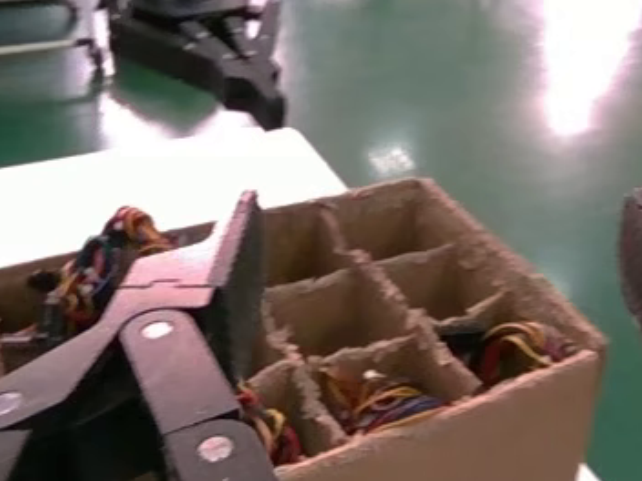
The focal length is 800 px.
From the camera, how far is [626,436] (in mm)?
1852

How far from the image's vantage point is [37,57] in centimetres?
345.7

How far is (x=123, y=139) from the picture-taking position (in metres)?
2.927

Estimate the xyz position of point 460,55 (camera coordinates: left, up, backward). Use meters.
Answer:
(-0.666, 0.879, -3.685)

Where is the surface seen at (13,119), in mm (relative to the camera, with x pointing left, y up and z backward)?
(1121, 451, -3007)

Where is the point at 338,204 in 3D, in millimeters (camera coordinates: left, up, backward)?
(-18, 33, -724)

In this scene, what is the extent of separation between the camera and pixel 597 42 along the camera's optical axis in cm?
387.6

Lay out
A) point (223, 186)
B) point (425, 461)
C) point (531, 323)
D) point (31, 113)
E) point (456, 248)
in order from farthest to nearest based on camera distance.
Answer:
point (31, 113) → point (223, 186) → point (456, 248) → point (531, 323) → point (425, 461)

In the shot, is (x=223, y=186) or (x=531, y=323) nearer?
(x=531, y=323)

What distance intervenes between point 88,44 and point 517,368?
3113 mm

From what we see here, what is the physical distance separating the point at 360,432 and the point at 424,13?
385.3 centimetres

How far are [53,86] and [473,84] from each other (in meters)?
1.742

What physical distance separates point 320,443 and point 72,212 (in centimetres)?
77.1

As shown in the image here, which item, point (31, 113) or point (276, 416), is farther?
point (31, 113)

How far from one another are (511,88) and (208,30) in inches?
122.67

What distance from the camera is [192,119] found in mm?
3071

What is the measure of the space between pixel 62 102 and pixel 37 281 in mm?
2688

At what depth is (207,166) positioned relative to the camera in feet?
4.272

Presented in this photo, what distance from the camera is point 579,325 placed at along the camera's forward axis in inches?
22.32

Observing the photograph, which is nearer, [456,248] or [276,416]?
[276,416]

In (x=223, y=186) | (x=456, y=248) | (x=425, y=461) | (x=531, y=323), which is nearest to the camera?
(x=425, y=461)

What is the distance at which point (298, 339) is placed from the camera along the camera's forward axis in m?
0.663

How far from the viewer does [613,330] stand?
7.084 feet
